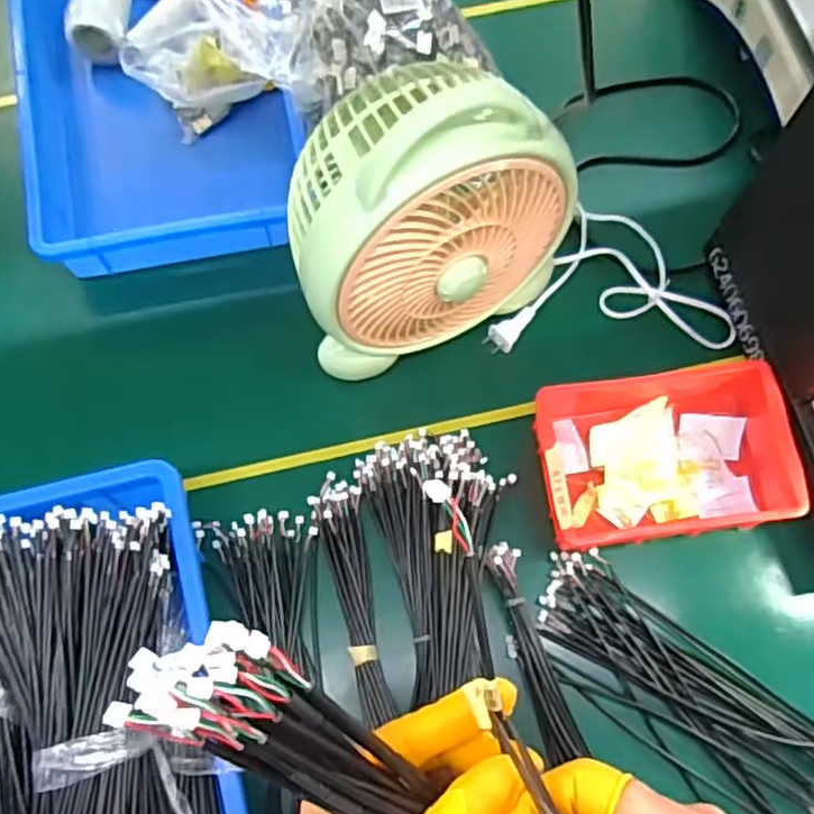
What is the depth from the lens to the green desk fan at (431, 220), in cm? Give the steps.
Opposite edges: (383, 72), (383, 374)
Physical span across the view ≈ 22.9 cm
Apparent span = 374 - 72 = 302 px
Focal length ≈ 720 px
Depth = focal length × physical span / apparent span = 720 × 22.9 / 302 = 54.6 cm
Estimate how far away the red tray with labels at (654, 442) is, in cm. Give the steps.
Opposite edges: (541, 473), (794, 436)
Physical span across the view ≈ 21.2 cm
Apparent span = √((794 - 541)² + (473 - 436)²) = 256 px
Depth = focal length × physical span / apparent span = 720 × 21.2 / 256 = 59.6 cm
